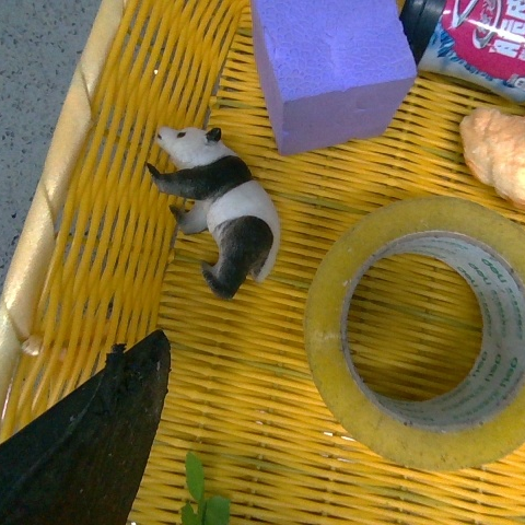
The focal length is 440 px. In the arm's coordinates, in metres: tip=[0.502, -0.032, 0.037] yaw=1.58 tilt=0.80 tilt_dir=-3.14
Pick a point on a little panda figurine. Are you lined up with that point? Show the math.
Little panda figurine: at (226, 209)
Spot straight below the gripper: (328, 365)
Gap right in the image ≈ -0.044 m
Gap up in the image ≈ 0.065 m
Image right, in the arm's axes = (cos(yaw), sin(yaw)) = (cos(1.58), sin(1.58)) = (-0.009, 1.000)
Image up, in the arm's axes = (-sin(yaw), cos(yaw)) = (-1.000, -0.009)
Move = gap right × image right + gap up × image up = -0.044 × (-0.009, 1.000) + 0.065 × (-1.000, -0.009) = (-0.065, -0.045) m
Goal = tip + move = (0.502, -0.032) + (-0.065, -0.045) = (0.437, -0.077) m
Distance to move = √((-0.065)² + (-0.045)²) = 0.079 m
Lined up (within 0.02 m)? 0.079 ≥ 0.02, so no
